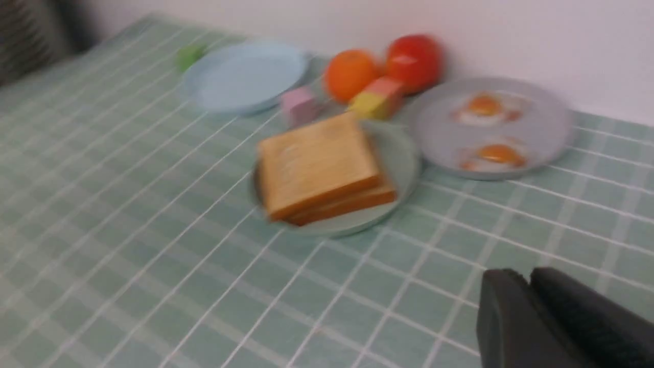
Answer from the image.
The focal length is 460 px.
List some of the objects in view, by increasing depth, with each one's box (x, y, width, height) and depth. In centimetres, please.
1. bread slice: [286, 175, 110, 51]; 47.3 cm
2. bread slice: [259, 112, 123, 109]; 48.3 cm
3. fried egg: [460, 136, 69, 36]; 50.4 cm
4. green plate: [251, 121, 170, 116]; 52.8 cm
5. gray plate: [407, 78, 168, 102]; 54.2 cm
6. yellow block: [348, 91, 42, 29]; 56.8 cm
7. fried egg: [454, 91, 73, 36]; 57.0 cm
8. red apple: [386, 34, 59, 61]; 57.9 cm
9. pink block: [365, 77, 38, 38]; 58.7 cm
10. pink block: [281, 87, 37, 41]; 59.7 cm
11. orange fruit: [324, 49, 57, 54]; 60.2 cm
12. light blue plate: [181, 41, 128, 73]; 73.8 cm
13. green object: [177, 44, 30, 29]; 78.0 cm

